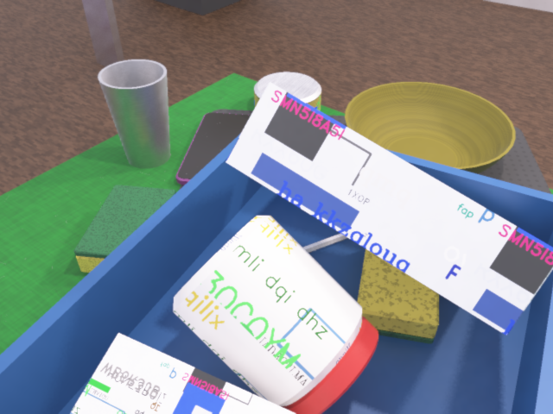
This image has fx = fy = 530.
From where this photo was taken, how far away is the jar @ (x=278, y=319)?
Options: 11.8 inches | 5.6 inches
11.8 inches

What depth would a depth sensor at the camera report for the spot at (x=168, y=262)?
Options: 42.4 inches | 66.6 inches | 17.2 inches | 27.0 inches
17.2 inches

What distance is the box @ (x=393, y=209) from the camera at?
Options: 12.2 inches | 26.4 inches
12.2 inches

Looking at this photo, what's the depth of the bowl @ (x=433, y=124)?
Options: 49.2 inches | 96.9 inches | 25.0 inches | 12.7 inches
25.0 inches

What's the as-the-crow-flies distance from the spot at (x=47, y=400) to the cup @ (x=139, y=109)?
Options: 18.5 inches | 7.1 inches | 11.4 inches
11.4 inches

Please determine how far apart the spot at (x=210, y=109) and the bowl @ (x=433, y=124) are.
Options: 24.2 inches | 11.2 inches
11.2 inches

